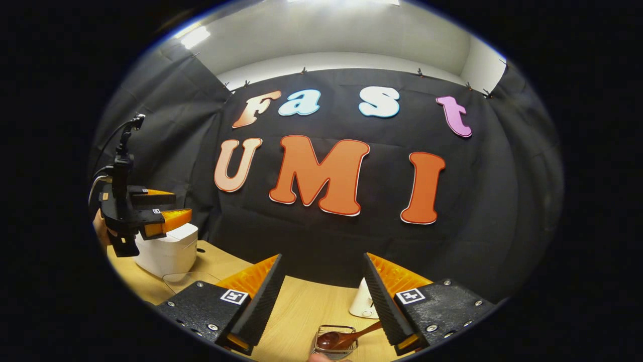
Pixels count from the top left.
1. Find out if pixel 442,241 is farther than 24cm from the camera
Yes.
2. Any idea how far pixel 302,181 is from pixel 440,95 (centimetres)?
98.3cm.
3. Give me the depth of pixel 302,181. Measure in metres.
0.602m.
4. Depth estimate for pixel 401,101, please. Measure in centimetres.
63.8cm.
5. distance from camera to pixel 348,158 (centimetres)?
58.5cm.
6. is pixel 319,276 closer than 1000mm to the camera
Yes.
